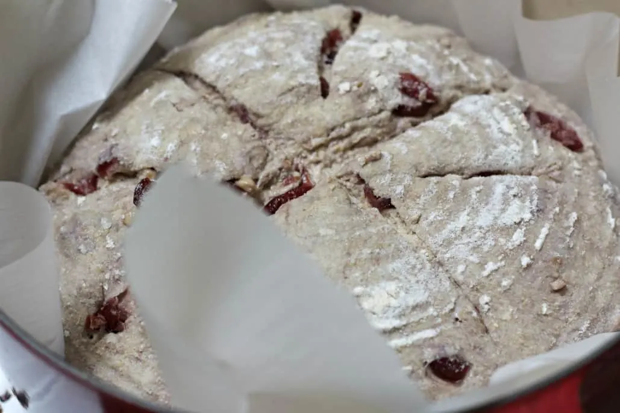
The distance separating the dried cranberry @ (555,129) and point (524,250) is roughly 0.047 m.
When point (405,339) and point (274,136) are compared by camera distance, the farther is point (274,136).
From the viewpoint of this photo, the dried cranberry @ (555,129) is 0.263 m away.
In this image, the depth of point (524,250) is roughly 0.232 m.
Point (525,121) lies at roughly 0.260 m from the camera.
